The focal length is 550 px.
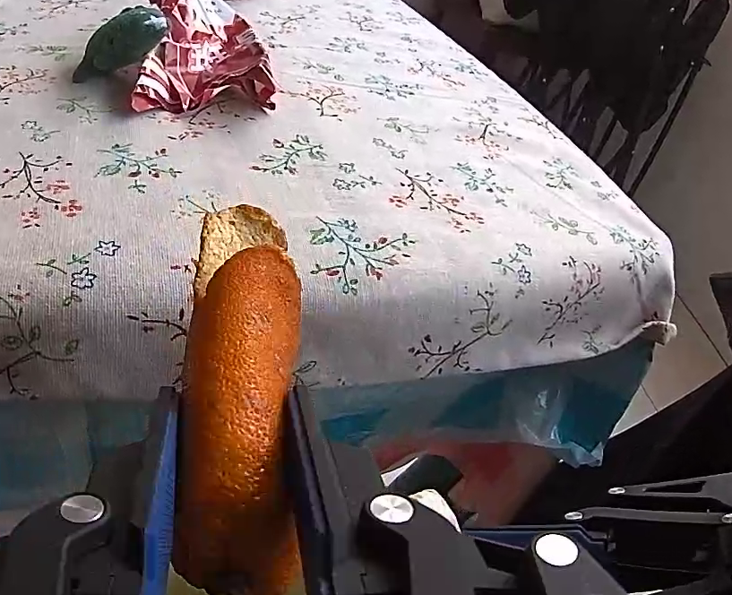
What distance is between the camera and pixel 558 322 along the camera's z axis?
30.1 centimetres

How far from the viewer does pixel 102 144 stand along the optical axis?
24.1 centimetres

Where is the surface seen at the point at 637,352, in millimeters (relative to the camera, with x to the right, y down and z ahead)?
(195, 40, 358)

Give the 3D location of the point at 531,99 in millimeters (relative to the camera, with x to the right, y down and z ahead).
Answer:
(459, -501, 1355)

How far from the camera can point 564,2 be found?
3.561 ft

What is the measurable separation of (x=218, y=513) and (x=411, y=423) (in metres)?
0.262

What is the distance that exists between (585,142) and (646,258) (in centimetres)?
104.2

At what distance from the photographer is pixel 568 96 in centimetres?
130.5

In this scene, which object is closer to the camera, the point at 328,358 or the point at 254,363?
the point at 254,363

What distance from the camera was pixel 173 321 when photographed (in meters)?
0.190

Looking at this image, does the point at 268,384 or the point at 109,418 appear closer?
the point at 268,384

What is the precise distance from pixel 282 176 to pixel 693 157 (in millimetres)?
1278

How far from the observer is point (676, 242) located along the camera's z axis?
1250 millimetres

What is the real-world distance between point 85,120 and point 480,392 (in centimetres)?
29.3

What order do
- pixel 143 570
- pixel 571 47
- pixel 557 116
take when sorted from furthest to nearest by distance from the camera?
1. pixel 557 116
2. pixel 571 47
3. pixel 143 570

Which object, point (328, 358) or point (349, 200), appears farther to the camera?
point (349, 200)

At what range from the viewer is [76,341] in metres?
0.175

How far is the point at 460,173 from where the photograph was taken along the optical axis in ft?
1.070

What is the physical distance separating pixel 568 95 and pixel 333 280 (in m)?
1.313

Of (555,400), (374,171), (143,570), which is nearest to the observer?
(143,570)

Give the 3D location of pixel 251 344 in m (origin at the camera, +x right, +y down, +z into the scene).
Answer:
(-0.024, 0.010, 0.116)

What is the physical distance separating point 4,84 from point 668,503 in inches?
15.28

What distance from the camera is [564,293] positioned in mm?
286
